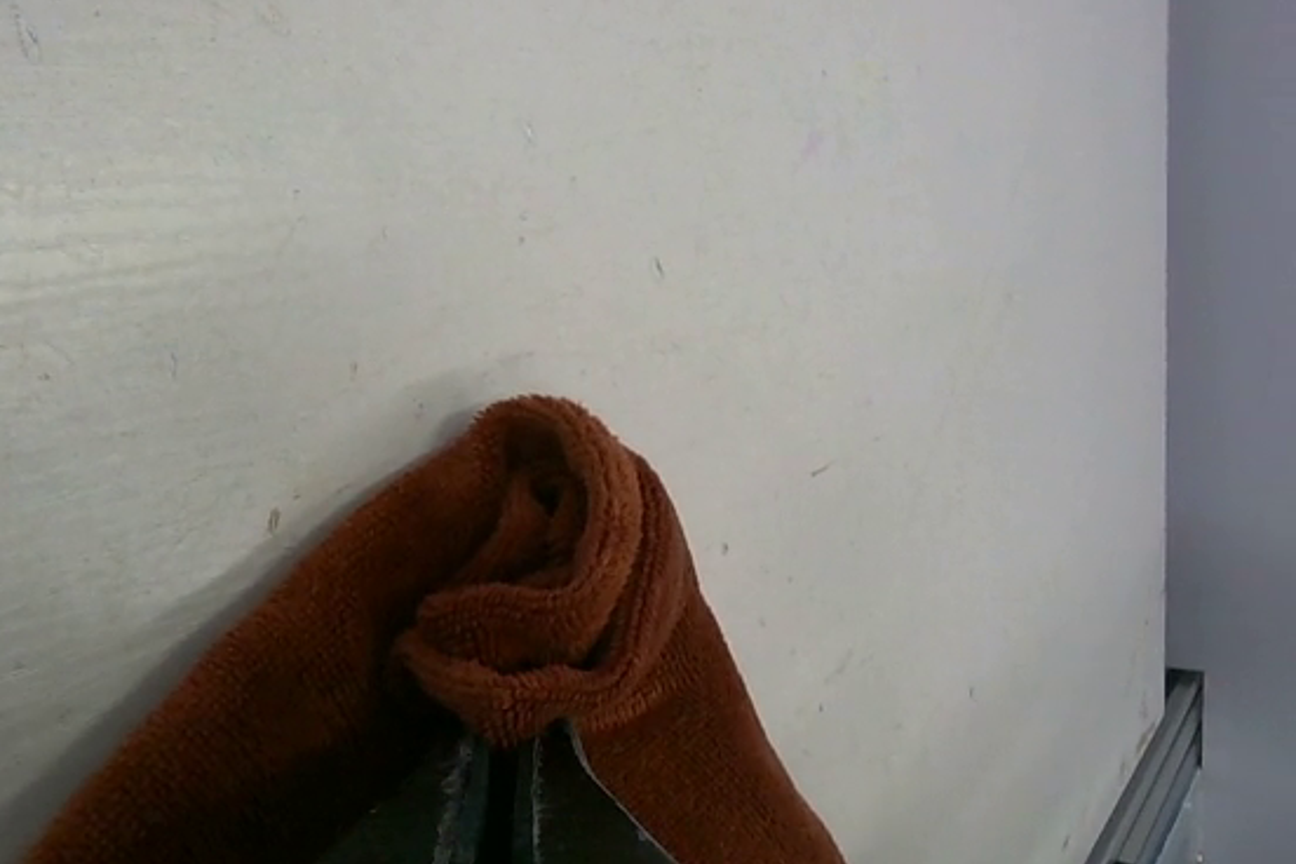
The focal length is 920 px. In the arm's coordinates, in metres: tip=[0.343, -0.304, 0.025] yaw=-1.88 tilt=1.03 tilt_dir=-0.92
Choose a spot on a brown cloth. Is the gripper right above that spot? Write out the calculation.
Brown cloth: pixel (510, 590)
Where the gripper would land: (518, 708)
Gap right in the image ~ -0.011 m
Gap up in the image ~ 0.021 m
Image right, in the arm's axes = (cos(yaw), sin(yaw)) = (cos(-1.88), sin(-1.88)) = (-0.304, -0.953)
Image up, in the arm's axes = (-sin(yaw), cos(yaw)) = (0.953, -0.304)
Move = gap right * image right + gap up * image up = -0.011 * (-0.304, -0.953) + 0.021 * (0.953, -0.304) = (0.023, 0.004) m
Goal = tip + move = (0.343, -0.304) + (0.023, 0.004) = (0.366, -0.300) m
Length of the move = sqrt(0.023**2 + 0.004**2) = 0.023 m
Lined up (within 0.02 m)? 0.023 >= 0.02, so no
